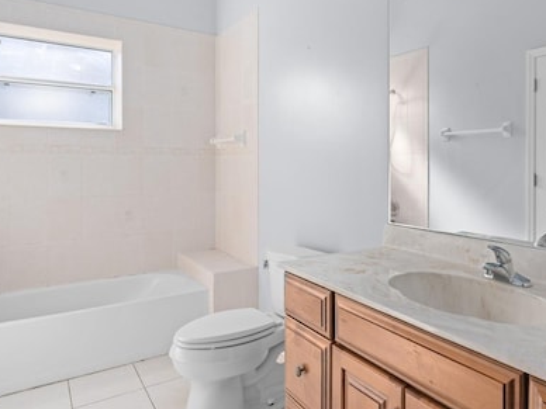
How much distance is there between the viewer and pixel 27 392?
8.39 ft

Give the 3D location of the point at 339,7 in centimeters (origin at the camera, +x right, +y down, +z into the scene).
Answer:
(33, -98, 196)

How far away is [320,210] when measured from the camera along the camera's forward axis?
87.6 inches

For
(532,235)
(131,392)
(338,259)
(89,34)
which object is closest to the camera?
(532,235)

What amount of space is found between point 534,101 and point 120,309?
8.34 ft

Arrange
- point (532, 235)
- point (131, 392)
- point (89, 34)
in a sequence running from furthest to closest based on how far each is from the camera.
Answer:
point (89, 34) > point (131, 392) > point (532, 235)

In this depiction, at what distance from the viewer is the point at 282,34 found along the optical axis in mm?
2492

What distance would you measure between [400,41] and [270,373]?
1734 mm

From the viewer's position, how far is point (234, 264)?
123 inches

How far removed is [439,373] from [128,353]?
2.36 m

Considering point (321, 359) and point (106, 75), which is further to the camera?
point (106, 75)

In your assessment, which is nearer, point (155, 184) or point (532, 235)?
point (532, 235)

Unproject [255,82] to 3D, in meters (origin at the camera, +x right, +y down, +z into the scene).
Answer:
(-0.11, -0.85, 2.87)

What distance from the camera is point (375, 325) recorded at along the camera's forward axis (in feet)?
3.46

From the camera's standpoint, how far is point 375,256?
5.01 feet

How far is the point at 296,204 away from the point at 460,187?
1.16 metres

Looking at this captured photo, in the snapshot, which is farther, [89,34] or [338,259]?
[89,34]

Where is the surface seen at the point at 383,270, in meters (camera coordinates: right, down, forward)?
(0.36, 0.21, 1.33)

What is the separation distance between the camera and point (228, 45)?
329cm

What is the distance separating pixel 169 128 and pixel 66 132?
0.69 meters

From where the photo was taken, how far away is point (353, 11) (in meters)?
1.86

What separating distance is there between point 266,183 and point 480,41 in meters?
1.71

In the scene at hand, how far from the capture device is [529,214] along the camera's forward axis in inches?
46.7
